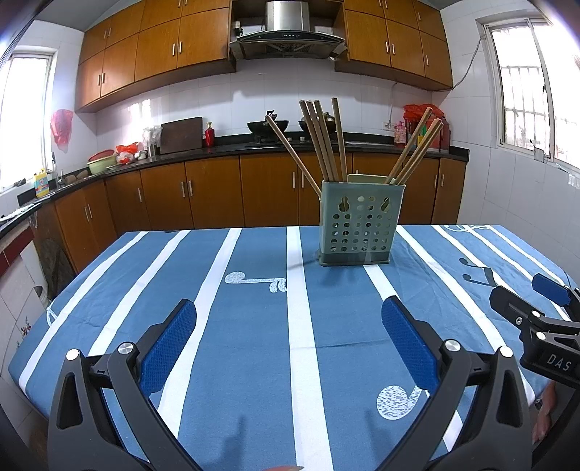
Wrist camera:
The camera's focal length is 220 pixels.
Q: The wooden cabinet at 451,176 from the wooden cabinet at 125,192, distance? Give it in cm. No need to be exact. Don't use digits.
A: Two hundred sixty-four centimetres
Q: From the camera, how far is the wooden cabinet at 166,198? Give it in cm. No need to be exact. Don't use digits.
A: One hundred forty centimetres
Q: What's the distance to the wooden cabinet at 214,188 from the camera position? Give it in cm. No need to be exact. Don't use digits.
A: One hundred forty-two centimetres
